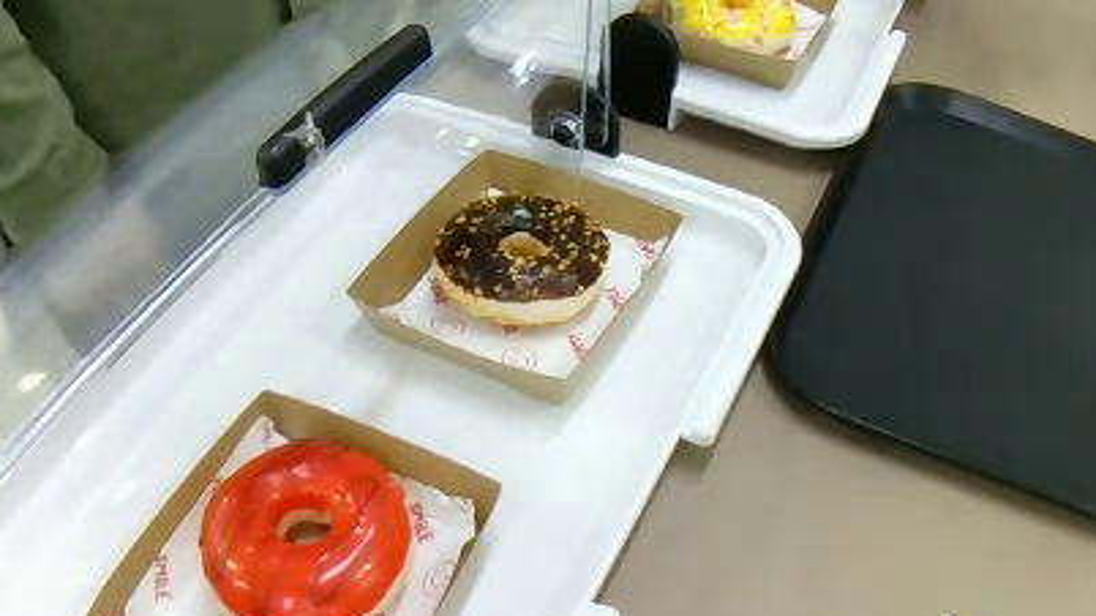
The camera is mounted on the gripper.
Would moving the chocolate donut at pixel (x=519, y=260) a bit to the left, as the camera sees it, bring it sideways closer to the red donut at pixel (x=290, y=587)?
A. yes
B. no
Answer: A. yes
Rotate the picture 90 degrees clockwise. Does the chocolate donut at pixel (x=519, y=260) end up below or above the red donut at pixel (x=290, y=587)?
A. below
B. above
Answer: A. below
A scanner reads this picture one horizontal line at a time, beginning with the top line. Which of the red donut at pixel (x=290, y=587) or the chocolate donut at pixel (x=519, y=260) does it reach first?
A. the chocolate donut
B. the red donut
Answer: A. the chocolate donut
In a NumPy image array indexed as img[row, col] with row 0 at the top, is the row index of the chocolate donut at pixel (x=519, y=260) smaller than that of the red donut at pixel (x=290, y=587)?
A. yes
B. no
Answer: A. yes
